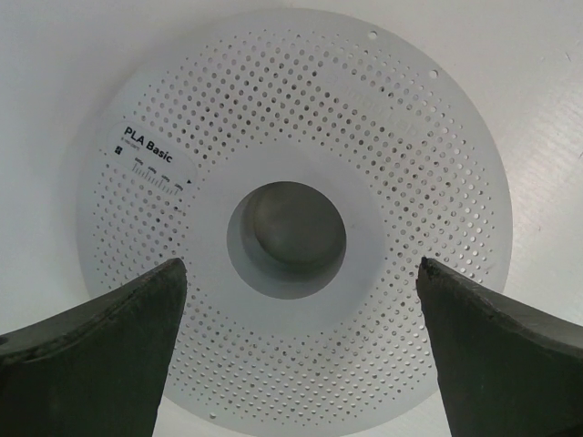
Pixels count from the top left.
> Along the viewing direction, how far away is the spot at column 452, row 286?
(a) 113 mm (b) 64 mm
(a)
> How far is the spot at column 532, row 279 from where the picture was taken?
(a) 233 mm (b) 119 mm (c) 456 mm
(a)
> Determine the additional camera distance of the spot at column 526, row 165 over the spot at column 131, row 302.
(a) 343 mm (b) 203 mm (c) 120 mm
(c)
